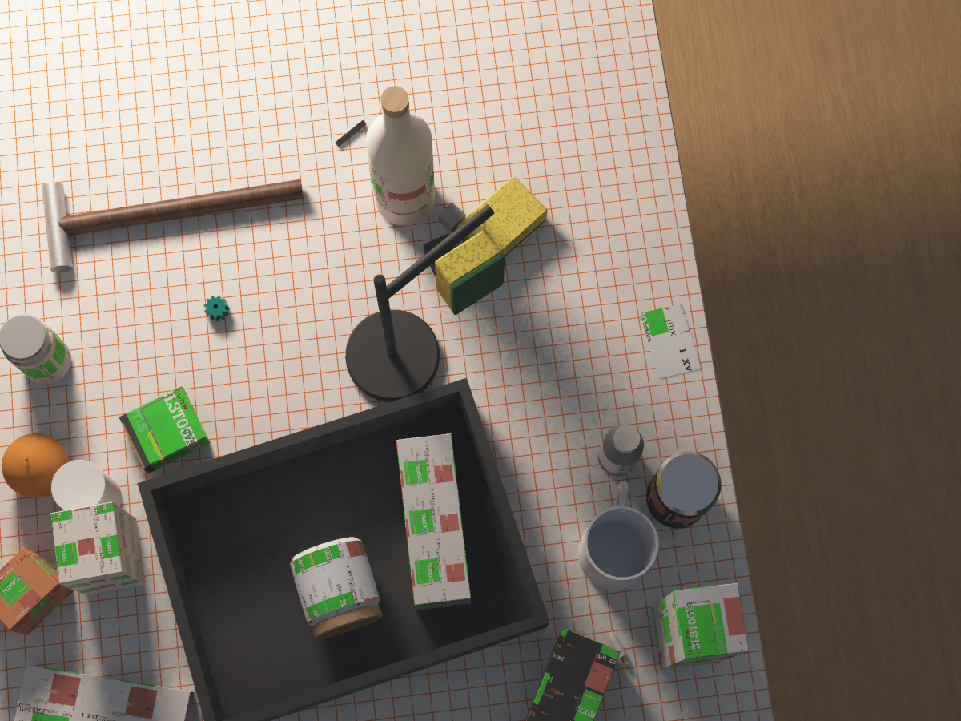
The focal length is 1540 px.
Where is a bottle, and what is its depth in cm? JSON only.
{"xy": [621, 450], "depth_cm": 175.8}
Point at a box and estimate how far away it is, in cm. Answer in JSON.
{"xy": [164, 429], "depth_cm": 183.9}
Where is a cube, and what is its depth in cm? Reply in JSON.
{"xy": [452, 217], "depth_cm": 191.6}
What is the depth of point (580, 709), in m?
1.730
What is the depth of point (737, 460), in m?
2.558
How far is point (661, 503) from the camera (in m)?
1.761
